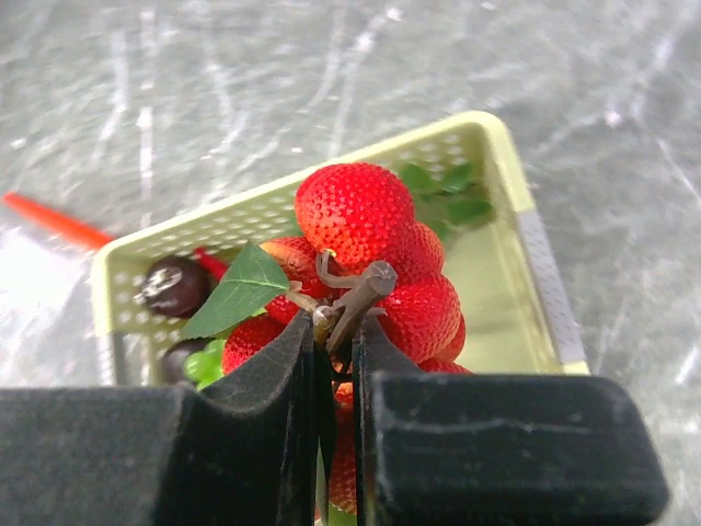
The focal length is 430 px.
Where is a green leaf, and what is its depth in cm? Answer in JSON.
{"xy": [254, 278], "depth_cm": 13.6}
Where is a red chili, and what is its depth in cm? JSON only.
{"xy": [215, 265], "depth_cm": 33.4}
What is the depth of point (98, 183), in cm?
43.5
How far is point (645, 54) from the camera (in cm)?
29.8
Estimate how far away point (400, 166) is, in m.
0.272
